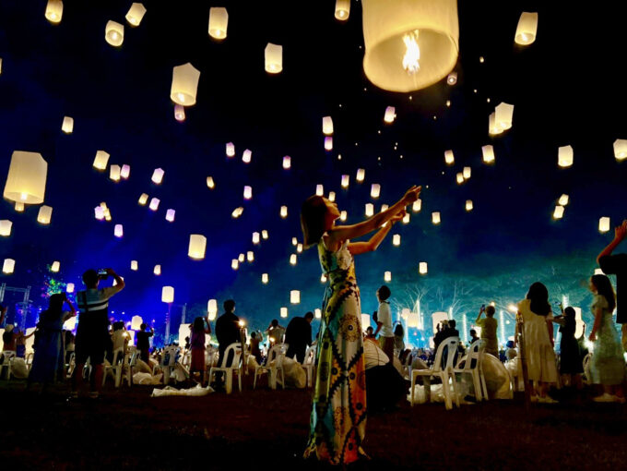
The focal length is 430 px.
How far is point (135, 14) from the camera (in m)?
6.531
